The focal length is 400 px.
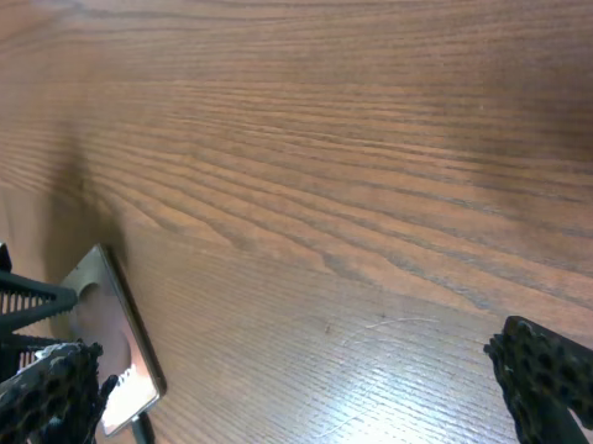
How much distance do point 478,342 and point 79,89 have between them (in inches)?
19.01

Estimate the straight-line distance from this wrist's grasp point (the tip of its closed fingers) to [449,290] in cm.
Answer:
16.5

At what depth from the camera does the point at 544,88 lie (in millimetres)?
224

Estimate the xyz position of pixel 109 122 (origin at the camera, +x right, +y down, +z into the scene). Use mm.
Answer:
(-201, -107, 421)

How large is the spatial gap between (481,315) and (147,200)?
0.960 ft

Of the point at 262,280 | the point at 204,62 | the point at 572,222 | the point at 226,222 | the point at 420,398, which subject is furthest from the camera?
the point at 204,62

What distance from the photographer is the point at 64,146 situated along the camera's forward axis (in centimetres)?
45.8

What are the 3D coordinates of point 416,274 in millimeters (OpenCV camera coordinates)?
(72, 31, 243)

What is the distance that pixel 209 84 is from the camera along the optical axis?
35.4cm

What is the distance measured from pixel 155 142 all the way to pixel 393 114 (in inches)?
9.06

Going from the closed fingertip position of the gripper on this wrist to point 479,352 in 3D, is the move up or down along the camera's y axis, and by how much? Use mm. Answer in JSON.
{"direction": "down", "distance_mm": 36}

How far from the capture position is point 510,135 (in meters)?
0.229

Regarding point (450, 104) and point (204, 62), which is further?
point (204, 62)

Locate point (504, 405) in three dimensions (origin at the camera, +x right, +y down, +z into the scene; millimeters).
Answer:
(108, 96, 211)

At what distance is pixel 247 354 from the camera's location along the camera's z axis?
0.961ft

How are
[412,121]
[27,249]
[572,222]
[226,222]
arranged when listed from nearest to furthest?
[572,222], [412,121], [226,222], [27,249]

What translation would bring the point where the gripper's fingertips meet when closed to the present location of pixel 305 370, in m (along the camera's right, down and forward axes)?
(0.010, 0.065, 0.174)

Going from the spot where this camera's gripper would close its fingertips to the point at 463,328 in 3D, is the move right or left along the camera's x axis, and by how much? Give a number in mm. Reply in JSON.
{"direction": "right", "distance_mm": 97}

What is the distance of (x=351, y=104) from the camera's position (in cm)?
28.2

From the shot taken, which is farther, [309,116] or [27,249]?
[27,249]

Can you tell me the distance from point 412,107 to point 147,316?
0.274 m

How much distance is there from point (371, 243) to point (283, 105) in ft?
0.426

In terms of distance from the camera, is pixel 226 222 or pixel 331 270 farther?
pixel 226 222

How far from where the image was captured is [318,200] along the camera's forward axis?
0.929 ft

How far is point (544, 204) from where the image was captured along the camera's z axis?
8.52 inches

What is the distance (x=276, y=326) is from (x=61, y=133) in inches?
14.57

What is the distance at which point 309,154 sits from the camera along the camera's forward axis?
29.2cm
